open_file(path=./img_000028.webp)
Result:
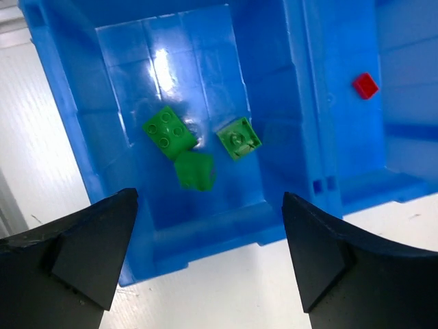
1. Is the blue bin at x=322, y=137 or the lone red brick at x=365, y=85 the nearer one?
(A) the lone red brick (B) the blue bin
(B)
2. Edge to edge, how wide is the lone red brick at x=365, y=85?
2.1 centimetres
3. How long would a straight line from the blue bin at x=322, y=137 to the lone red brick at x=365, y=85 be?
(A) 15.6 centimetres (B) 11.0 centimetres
(A)
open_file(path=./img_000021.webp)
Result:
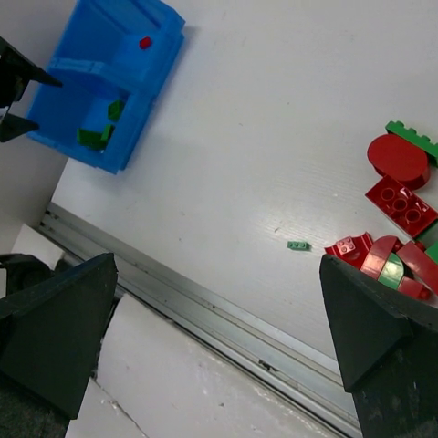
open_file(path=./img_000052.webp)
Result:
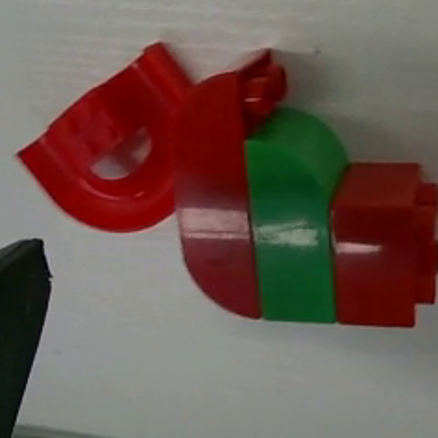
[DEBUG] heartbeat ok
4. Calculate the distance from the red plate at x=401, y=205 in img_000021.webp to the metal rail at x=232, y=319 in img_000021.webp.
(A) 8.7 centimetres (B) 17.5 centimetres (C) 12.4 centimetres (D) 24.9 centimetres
(D)
